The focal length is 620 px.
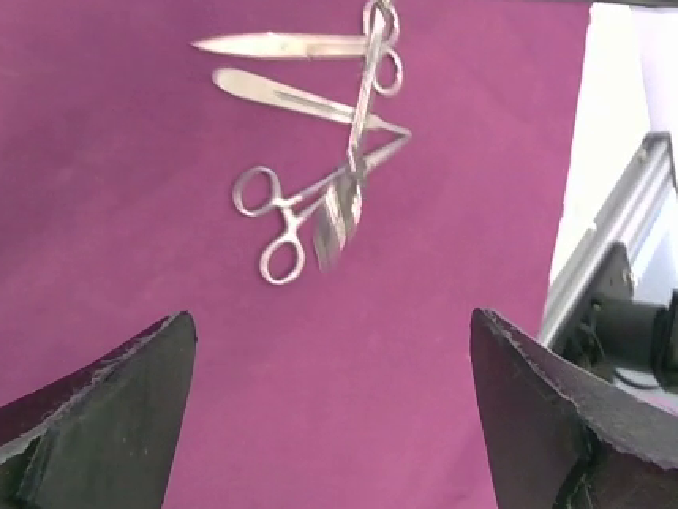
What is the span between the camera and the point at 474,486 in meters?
0.443

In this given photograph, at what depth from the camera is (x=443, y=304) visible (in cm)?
40.0

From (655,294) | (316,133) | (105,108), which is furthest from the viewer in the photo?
(655,294)

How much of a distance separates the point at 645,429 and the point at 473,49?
365mm

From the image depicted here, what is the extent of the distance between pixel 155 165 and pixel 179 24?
0.192 ft

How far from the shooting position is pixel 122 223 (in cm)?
24.0

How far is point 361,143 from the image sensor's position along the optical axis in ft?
1.086

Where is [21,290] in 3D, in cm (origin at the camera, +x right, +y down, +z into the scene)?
(-10.9, 1.2, 21.6)

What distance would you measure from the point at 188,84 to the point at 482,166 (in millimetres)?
233

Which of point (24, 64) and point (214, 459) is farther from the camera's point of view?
point (214, 459)

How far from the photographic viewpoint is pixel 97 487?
0.314ft

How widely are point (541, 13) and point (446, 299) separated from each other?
24.5 centimetres

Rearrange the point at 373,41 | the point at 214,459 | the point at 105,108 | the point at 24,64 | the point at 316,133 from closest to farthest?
the point at 24,64 < the point at 105,108 < the point at 214,459 < the point at 316,133 < the point at 373,41

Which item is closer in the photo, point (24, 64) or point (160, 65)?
point (24, 64)

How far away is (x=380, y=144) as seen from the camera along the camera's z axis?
342mm

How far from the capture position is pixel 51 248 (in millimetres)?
222

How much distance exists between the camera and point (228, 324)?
0.280m

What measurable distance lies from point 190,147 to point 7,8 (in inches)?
3.22

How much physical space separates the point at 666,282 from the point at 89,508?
798 millimetres

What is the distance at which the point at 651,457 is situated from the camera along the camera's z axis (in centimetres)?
6.4

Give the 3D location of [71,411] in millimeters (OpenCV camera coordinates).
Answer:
(-38, 22, 90)

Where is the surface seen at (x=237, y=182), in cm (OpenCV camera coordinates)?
(-4.5, -3.2, 27.6)
